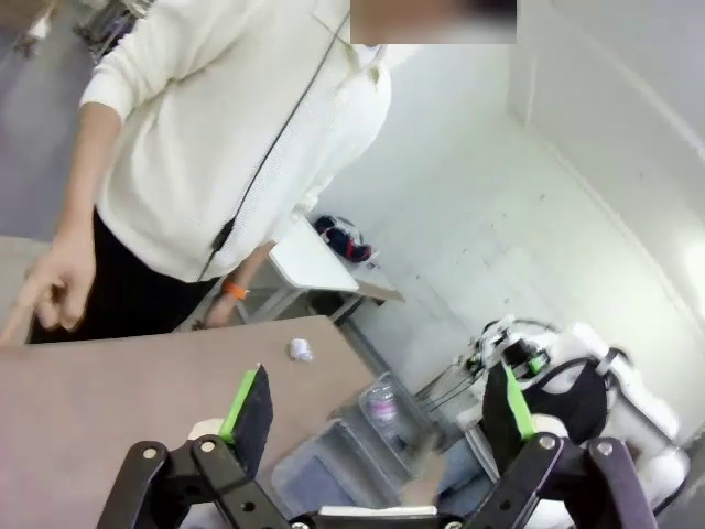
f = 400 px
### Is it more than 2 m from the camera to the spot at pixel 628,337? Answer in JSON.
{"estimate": true}

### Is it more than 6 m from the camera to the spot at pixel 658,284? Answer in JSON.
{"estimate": false}

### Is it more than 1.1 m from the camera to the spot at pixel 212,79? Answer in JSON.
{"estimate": false}

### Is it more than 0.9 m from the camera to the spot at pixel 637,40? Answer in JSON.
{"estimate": true}

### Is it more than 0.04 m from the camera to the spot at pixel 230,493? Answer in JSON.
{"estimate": true}

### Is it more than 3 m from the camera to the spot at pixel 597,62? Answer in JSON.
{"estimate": false}

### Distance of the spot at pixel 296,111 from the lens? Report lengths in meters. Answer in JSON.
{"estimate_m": 0.57}

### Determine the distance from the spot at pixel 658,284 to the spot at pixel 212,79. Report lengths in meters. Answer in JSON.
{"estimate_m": 3.65}

